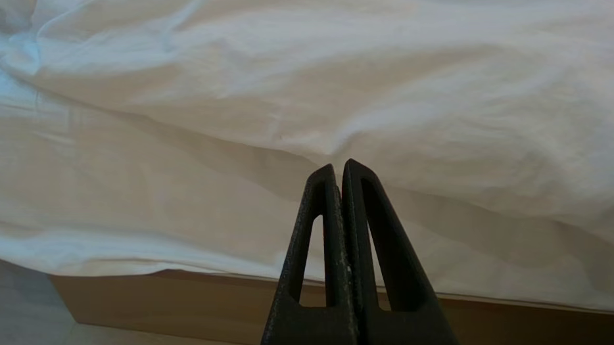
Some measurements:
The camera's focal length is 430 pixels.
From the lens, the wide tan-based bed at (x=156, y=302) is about 73.9 cm away.
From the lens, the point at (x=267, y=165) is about 47.0 cm away.
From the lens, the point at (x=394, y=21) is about 40.4 cm away.
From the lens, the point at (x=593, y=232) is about 39.3 cm away.
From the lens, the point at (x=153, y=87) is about 42.1 cm away.
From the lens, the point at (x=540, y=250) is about 46.0 cm away.
